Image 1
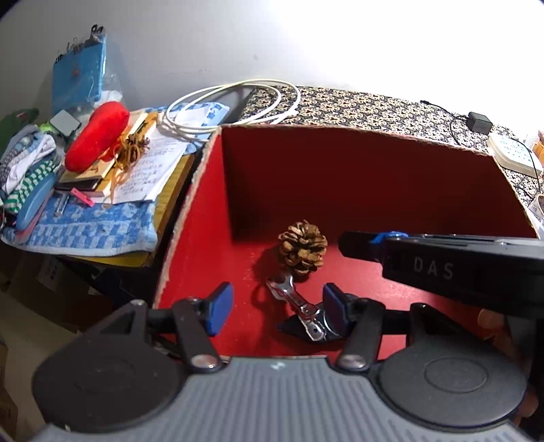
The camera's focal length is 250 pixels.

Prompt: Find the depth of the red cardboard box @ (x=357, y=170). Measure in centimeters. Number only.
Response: 24.5

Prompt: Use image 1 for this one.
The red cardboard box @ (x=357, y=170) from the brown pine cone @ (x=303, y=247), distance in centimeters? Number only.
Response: 9.6

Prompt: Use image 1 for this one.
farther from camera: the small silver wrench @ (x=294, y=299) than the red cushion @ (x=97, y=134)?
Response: no

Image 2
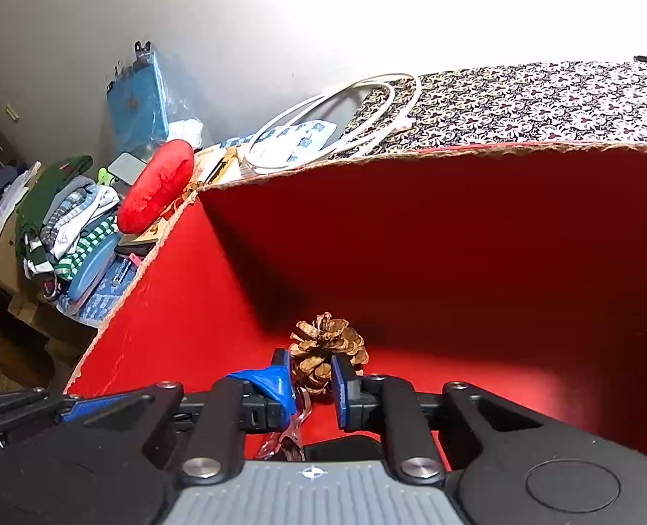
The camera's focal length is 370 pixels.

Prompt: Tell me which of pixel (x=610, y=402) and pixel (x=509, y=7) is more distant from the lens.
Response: pixel (x=509, y=7)

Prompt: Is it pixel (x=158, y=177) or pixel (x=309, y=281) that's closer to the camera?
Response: pixel (x=309, y=281)

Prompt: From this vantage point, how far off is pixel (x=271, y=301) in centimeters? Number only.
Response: 31.1

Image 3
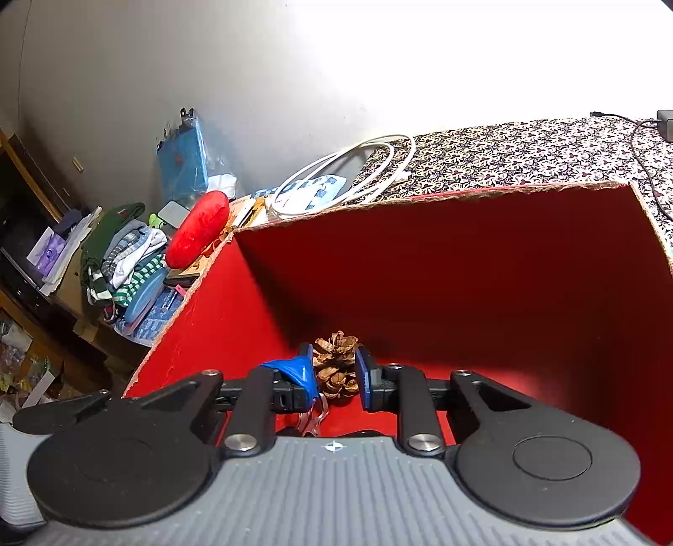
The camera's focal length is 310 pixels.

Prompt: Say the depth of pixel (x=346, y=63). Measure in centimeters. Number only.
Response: 48.1

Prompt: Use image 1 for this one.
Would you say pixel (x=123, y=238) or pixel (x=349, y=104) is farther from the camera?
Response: pixel (x=349, y=104)

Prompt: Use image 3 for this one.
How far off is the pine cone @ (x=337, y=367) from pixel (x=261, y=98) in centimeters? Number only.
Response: 60.9

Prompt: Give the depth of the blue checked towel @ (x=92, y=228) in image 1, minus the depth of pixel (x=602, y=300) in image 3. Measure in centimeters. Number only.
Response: 17.2

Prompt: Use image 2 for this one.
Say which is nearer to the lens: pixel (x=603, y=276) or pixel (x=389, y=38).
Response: pixel (x=603, y=276)

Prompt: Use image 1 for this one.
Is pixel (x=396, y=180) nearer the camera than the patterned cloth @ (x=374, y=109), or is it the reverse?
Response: pixel (x=396, y=180)

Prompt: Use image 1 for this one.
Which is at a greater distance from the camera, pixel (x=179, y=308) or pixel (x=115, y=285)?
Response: pixel (x=115, y=285)

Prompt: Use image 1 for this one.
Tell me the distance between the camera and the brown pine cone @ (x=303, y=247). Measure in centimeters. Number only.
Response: 25.0

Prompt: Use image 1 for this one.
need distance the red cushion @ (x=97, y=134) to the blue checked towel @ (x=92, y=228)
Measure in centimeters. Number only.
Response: 17.4

